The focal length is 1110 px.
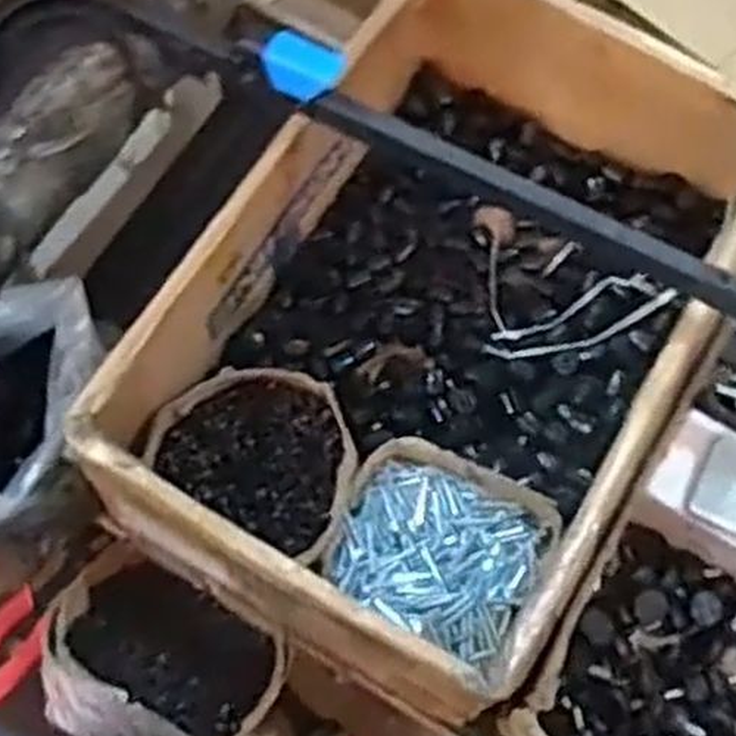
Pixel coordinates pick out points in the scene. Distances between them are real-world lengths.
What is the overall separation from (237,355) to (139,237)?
0.651ft

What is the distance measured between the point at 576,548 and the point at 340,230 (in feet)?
1.292

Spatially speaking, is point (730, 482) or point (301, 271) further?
point (301, 271)

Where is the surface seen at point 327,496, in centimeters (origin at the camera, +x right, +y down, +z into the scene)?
(-3.0, 9.7, 84.1)

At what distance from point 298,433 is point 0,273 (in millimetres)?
254

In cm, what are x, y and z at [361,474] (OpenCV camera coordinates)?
(-0.5, 8.2, 85.2)

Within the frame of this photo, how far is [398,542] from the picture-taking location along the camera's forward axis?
0.832 metres

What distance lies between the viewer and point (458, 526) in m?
0.840

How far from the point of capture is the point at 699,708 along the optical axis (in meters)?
0.832

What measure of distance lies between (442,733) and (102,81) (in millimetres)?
573

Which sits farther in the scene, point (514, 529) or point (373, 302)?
point (373, 302)

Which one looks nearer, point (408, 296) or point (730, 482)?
point (730, 482)

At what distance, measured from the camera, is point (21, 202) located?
83.9cm

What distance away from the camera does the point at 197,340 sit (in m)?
0.866

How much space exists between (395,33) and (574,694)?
1.881 feet

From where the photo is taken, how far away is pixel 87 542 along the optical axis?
0.913 metres

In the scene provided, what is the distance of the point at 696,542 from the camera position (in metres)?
0.879

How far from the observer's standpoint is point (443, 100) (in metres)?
1.020

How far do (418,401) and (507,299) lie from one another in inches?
4.85

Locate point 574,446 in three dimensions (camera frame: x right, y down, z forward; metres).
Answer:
(0.166, 0.063, 0.889)

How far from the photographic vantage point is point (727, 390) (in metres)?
0.915
